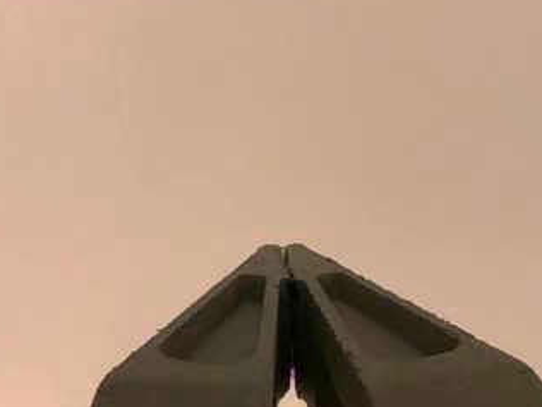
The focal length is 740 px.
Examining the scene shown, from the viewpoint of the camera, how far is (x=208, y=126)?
18.95 inches

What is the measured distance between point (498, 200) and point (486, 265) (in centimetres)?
5.0

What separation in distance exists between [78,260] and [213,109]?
0.148 m

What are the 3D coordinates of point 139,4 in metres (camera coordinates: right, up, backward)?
(-0.082, 0.124, -0.450)

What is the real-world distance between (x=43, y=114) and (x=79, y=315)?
0.152 m

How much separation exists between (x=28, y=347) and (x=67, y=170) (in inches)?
5.74

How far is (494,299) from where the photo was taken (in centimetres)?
53.3

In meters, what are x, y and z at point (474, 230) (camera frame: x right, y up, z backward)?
(0.137, -0.018, -0.512)

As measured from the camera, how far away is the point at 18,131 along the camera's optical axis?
485 mm

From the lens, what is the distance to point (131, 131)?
1.587 ft

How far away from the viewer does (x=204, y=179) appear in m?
0.496

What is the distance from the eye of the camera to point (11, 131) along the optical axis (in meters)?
0.485

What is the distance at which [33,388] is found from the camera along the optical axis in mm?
565

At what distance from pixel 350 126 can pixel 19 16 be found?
222mm

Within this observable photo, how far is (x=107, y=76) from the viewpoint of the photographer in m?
0.469

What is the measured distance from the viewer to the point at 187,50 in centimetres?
46.2

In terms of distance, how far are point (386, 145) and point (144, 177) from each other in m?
0.161

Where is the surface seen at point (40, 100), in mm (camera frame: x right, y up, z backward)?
(-151, 68, -476)
